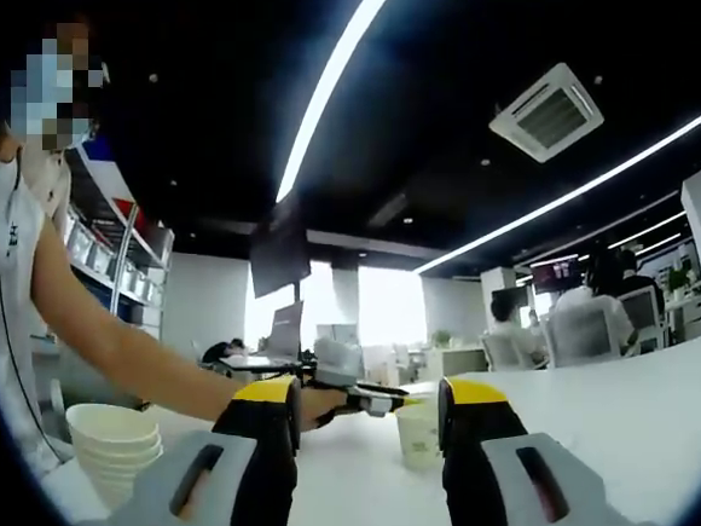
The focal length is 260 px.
depth of the point at (428, 376)
Answer in meters. No need to be exact. Roughly 3.9 m.
How much distance separates the camera from the point at (520, 246) in meters? No need to be exact. Roughly 4.8 m.
What's the distance from my viewpoint to the point at (345, 310) in meters? No need to be exact. Roughly 5.3 m.
Which is farther away in this picture, the point at (229, 255) or the point at (183, 334)? The point at (229, 255).
Between the point at (371, 175) and the point at (316, 394), which is nearer the lens? The point at (316, 394).
Length of the straight line joining the point at (520, 246) and the point at (345, 310) in meters? No need to be exact. Roughly 4.2 m.
